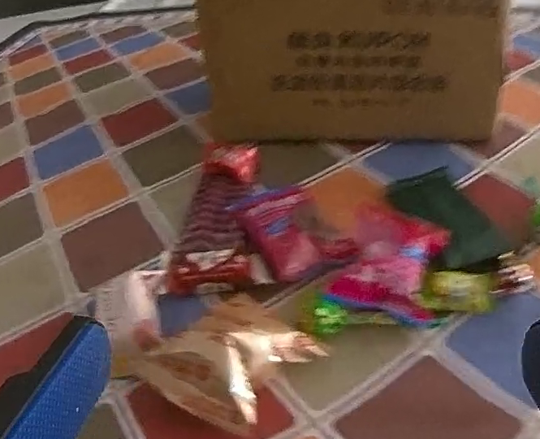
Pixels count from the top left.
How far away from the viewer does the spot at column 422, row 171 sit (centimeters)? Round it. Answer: 35 cm.
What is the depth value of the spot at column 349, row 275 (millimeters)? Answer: 254 mm.
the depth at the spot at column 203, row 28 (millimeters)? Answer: 341 mm.
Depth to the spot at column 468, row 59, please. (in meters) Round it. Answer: 0.32 m.
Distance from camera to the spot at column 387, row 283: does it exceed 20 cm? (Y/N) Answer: Y.
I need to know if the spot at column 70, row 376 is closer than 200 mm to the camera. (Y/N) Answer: Y.
